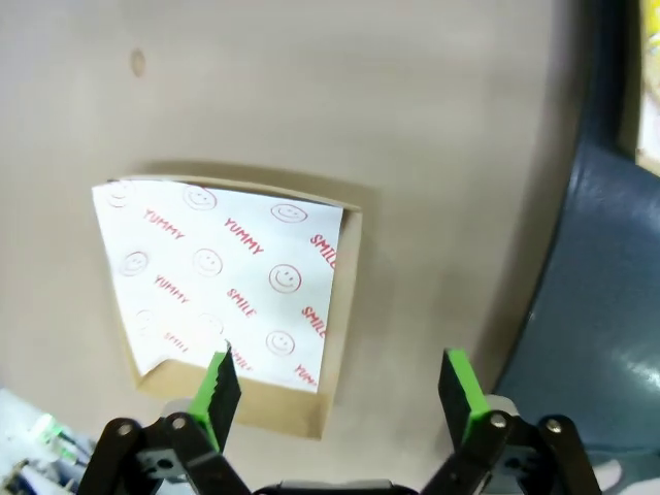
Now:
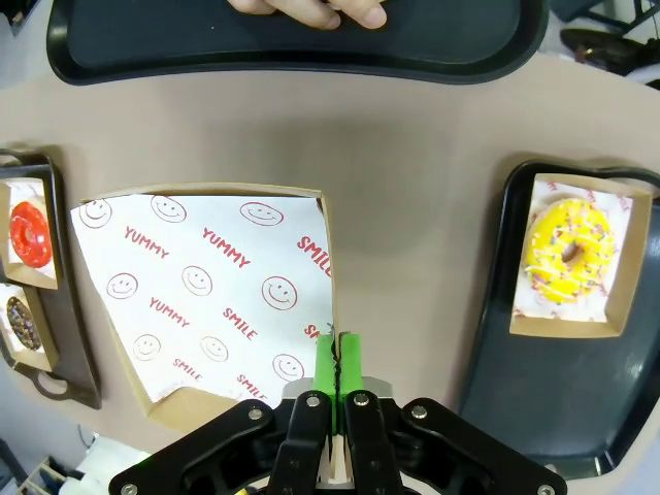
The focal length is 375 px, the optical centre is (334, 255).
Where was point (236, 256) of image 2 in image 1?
moved
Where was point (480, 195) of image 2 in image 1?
out of view
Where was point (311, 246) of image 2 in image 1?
moved
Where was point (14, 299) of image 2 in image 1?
out of view
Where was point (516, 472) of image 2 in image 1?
on the gripper
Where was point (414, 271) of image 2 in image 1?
[444, 29]
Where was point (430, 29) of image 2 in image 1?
out of view
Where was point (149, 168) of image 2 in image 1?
out of view
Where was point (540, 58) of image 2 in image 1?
out of view
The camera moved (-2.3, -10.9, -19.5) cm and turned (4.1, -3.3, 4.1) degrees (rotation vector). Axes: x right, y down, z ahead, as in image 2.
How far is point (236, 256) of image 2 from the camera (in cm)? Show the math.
Same point in image 1: it moved, so can't triangulate
Estimated depth ~ 13.6 cm
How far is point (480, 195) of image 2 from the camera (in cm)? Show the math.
Same point in image 1: out of view, so can't triangulate
Estimated depth ~ 30.9 cm
